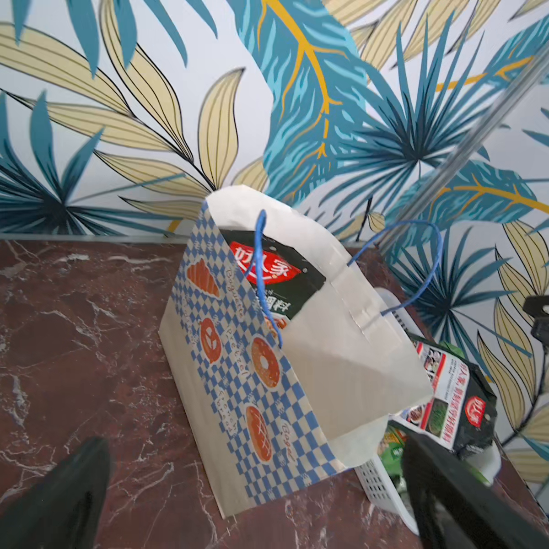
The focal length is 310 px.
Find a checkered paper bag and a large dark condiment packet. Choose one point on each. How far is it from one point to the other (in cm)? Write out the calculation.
Checkered paper bag: pixel (288, 410), depth ≈ 26.9 cm
Large dark condiment packet: pixel (294, 279), depth ≈ 42.4 cm
Offset in the image plane ≈ 10.7 cm
Depth offset = 42.4 - 26.9 = 15.5 cm
Straight-line distance = √(offset in the image plane² + depth offset²) = √(10.7² + 15.5²) = 18.8 cm
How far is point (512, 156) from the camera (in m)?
0.708
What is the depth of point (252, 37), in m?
0.457
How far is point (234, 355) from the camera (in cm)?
34.2
